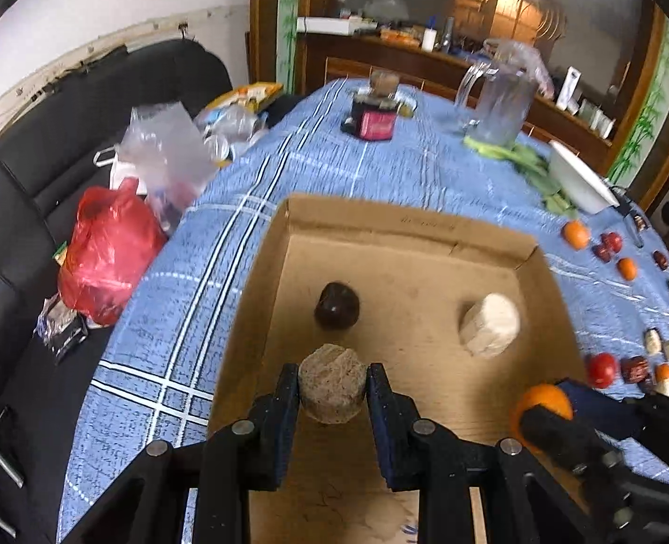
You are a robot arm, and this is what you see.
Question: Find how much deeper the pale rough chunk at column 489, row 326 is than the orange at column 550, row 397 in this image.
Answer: 5.0 cm

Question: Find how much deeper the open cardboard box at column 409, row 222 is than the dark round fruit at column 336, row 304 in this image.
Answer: 4.1 cm

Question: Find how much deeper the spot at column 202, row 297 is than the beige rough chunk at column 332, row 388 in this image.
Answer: 6.5 cm

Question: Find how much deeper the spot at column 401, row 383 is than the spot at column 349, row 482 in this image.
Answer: 3.6 cm

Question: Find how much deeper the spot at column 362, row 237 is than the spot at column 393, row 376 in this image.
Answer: 5.7 cm

